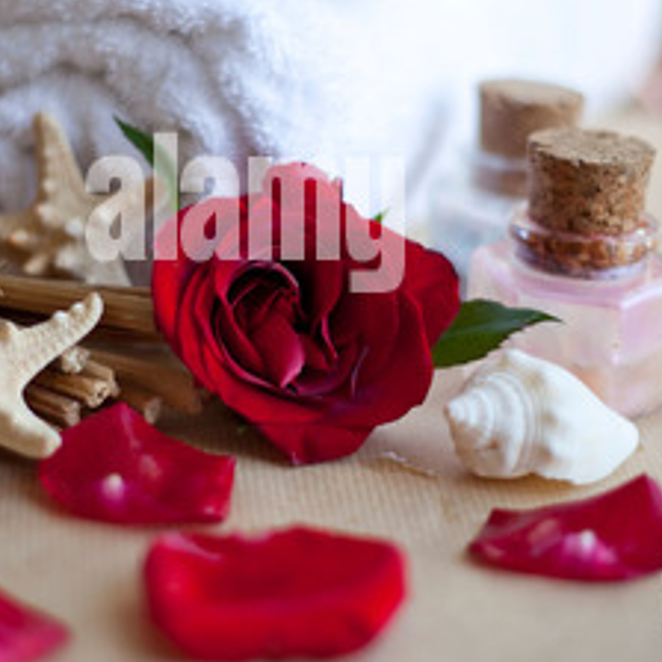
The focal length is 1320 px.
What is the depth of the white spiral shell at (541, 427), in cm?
44.3
